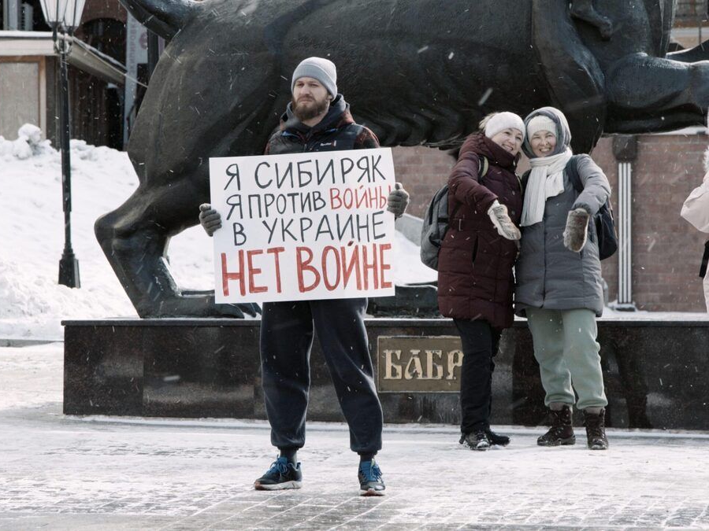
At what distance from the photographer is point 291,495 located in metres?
10.3

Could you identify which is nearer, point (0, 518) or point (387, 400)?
point (0, 518)

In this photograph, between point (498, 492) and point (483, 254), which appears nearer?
point (498, 492)

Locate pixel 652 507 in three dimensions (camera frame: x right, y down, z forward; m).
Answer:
(1.02, 0.83, 9.65)

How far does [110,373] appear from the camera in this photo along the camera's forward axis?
50.4 feet

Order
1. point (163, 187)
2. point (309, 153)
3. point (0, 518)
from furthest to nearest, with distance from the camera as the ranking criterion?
point (163, 187) → point (309, 153) → point (0, 518)

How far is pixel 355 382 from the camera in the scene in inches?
411

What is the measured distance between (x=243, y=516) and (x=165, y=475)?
6.33 ft

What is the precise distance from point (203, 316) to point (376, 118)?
56.2 inches

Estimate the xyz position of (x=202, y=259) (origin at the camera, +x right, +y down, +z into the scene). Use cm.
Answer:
(-227, -8, 4201)

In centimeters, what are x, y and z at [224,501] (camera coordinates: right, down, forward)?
(-46, 84, 995)

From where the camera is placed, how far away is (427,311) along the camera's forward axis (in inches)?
609

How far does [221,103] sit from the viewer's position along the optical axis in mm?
15119

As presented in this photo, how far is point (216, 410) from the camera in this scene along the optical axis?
14963mm

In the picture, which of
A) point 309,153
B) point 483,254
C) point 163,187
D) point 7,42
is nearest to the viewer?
point 309,153

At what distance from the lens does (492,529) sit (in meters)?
8.80

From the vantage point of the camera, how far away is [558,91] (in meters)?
14.3

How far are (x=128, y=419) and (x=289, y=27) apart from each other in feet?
7.52

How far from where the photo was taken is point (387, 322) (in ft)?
47.6

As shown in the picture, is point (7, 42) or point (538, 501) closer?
point (538, 501)

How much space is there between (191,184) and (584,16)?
245cm

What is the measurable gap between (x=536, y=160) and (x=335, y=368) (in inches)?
121

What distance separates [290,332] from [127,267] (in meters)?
4.96
